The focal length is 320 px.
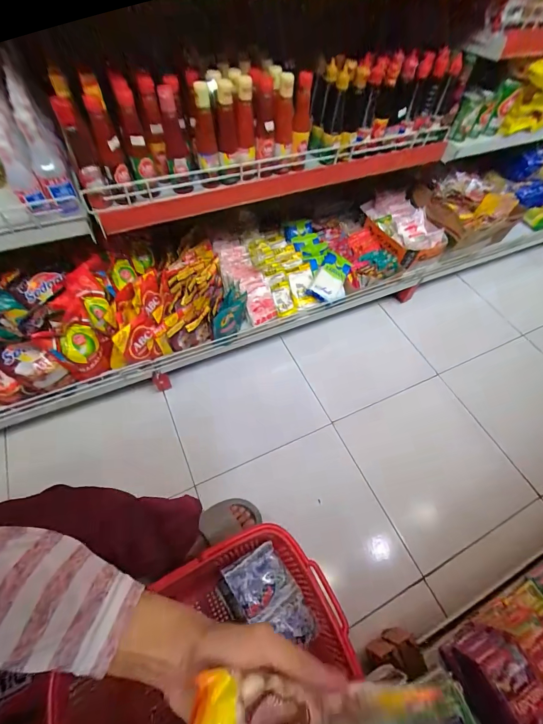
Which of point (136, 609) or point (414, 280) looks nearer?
point (136, 609)

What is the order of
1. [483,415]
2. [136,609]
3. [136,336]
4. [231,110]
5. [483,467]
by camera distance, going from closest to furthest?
[136,609]
[231,110]
[136,336]
[483,467]
[483,415]

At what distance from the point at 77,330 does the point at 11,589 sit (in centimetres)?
53.4

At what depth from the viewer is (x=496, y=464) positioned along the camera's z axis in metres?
0.842

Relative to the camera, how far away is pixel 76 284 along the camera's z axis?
69.3 centimetres

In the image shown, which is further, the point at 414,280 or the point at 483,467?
the point at 414,280

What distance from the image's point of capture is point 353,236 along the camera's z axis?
3.418ft

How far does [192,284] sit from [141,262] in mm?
152

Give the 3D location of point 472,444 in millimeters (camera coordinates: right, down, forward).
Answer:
(550, 227, 868)

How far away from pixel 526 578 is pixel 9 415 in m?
1.115

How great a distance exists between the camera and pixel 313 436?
33.43 inches

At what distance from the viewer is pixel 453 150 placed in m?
0.815

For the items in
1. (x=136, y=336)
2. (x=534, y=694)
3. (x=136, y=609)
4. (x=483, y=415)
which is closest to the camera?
(x=136, y=609)

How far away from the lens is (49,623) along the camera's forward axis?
0.742 feet

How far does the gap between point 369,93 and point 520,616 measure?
1.054 meters

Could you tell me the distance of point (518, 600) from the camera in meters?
0.572

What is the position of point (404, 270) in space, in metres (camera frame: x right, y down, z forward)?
(0.413, -0.285, 0.981)

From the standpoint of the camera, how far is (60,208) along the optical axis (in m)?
0.550

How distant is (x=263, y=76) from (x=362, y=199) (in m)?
0.604

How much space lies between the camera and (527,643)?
0.497 meters

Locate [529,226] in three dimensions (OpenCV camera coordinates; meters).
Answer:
(0.926, -0.486, 1.139)

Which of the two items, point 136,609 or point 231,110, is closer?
point 136,609

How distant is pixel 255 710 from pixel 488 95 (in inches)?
46.77
